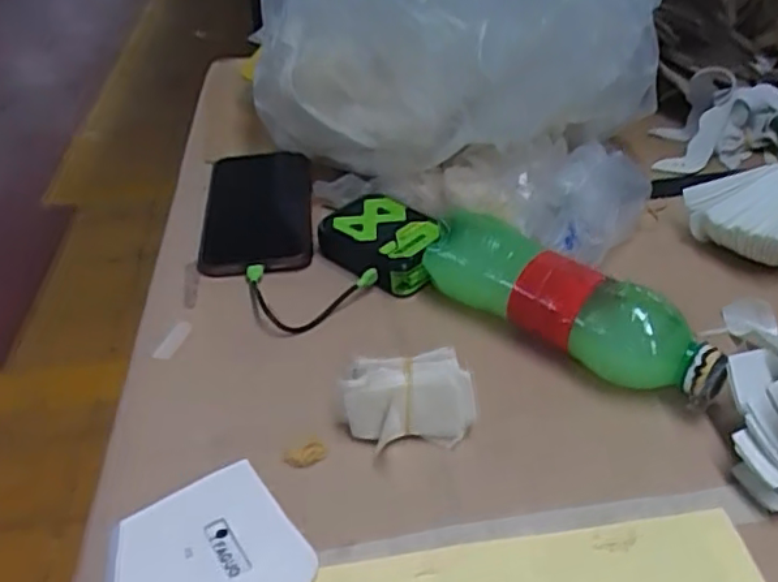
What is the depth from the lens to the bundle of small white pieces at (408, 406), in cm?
41.1
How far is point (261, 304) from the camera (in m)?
0.497
